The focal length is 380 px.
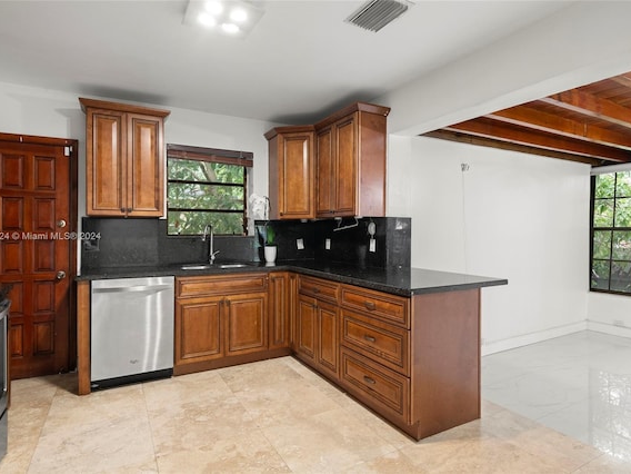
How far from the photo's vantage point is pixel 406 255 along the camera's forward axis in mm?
3764

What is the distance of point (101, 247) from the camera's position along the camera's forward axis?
3.61m

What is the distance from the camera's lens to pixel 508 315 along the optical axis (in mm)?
4632

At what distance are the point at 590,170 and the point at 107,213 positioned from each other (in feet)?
20.9

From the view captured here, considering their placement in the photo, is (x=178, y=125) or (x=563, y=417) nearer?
(x=563, y=417)

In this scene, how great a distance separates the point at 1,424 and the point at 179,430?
941mm

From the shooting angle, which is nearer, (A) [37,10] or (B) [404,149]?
(A) [37,10]

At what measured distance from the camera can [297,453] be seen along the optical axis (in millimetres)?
2213

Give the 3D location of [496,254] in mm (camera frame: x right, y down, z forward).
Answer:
(2151, 205, 4573)

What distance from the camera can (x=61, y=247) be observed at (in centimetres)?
347

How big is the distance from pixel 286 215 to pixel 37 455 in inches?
108

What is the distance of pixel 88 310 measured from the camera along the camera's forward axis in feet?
9.86

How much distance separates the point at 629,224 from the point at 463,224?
2.94 metres

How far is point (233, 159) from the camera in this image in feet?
13.8

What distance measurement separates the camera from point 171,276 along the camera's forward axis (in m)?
3.28

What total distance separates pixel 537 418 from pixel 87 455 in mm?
2923

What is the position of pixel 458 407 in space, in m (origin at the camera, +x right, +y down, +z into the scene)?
(0.95, 1.13, 2.54)

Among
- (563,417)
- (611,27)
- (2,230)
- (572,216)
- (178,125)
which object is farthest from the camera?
(572,216)

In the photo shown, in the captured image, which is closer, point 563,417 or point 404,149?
point 563,417

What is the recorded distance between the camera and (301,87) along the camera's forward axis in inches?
134

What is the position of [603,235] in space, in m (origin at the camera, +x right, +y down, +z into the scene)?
(4.24, -0.03, 5.65)

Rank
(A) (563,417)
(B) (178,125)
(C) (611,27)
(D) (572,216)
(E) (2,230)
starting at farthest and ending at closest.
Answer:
(D) (572,216) > (B) (178,125) > (E) (2,230) > (A) (563,417) > (C) (611,27)

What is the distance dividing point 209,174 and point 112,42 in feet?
5.53
